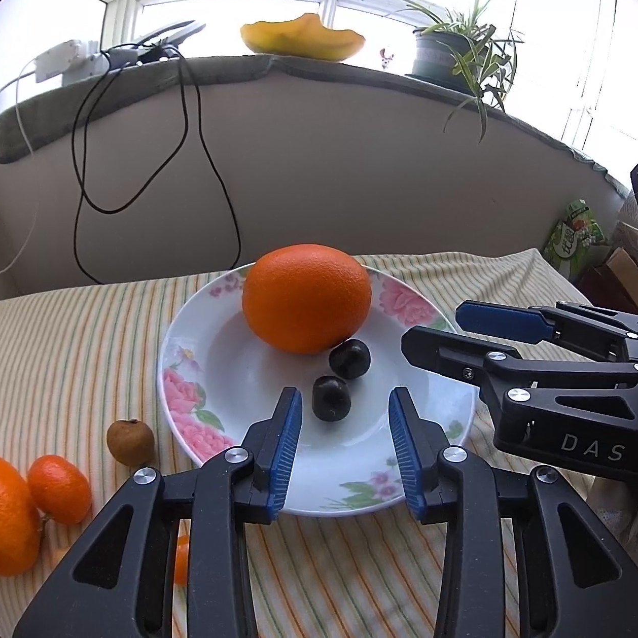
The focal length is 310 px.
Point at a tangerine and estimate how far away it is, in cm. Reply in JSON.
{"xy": [307, 295], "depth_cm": 16.0}
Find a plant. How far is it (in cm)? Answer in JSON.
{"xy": [488, 69], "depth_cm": 26.5}
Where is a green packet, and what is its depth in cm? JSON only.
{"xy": [575, 245], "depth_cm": 60.3}
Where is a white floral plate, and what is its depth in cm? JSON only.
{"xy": [220, 380], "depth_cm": 16.1}
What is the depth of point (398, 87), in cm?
34.4
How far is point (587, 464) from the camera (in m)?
0.06
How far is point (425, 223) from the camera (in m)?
0.53
